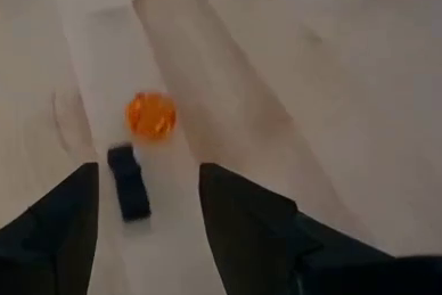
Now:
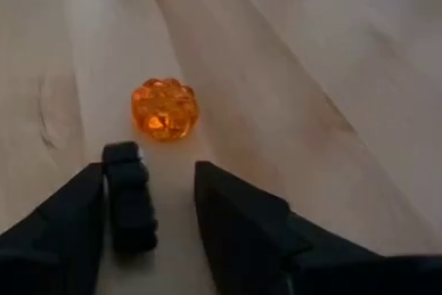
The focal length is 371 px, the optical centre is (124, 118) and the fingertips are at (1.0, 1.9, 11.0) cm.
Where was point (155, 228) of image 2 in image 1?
[149, 204]
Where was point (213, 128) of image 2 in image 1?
[188, 126]
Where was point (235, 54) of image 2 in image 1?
[203, 61]
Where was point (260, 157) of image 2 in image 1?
[224, 148]
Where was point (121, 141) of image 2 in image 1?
[120, 144]
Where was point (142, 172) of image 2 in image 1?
[137, 166]
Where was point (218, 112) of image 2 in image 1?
[191, 113]
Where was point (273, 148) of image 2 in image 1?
[234, 140]
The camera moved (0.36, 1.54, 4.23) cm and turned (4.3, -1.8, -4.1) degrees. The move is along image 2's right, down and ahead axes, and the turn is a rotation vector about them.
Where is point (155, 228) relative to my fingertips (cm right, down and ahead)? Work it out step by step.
In image 1: (149, 204)
Lens distortion: small
Without the rotation = (149, 204) rotated by (-4.3, 1.8, 4.1) degrees = (154, 236)
Disparity in y = 236 - 228 = 8 px, too small to triangulate
Estimated depth ≈ 9.8 cm
Right of the camera = (x - centre x) * depth / focal length = (155 - 124) * 9.8 / 371 = 0.8 cm
Down from the camera = (y - centre y) * depth / focal length = (228 - 118) * 9.8 / 371 = 2.9 cm
Offset = (right, down, depth) - fingertips = (0.8, 2.9, 9.8) - (1.0, 1.9, 11.0) = (-0.2, 1.0, -1.2) cm
If I closed now, would that point be between the fingertips? yes
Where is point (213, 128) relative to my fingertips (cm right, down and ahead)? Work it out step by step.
In image 1: (188, 126)
Lens distortion: small
Without the rotation = (188, 126) rotated by (-4.3, 1.8, 4.1) degrees = (199, 159)
Disparity in y = 159 - 128 = 31 px
Pixels from centre = 159 - 118 = 41 px
Depth = (focal length * move down - pixels from centre * move ahead) / disparity = (371 * 1.54 - 41 * 4.23) / 31 = (571.34 - 173.43) / 31 = 397.91 / 31 = 12.8 cm
Right of the camera = (x - centre x) * depth / focal length = (213 - 124) * 12.8 / 371 = 3.1 cm
Down from the camera = (y - centre y) * depth / focal length = (128 - 118) * 12.8 / 371 = 0.3 cm
Offset = (right, down, depth) - fingertips = (3.1, 0.3, 12.8) - (1.0, 1.9, 11.0) = (2.1, -1.6, 1.8) cm
If I closed now, would that point be between the fingertips? no
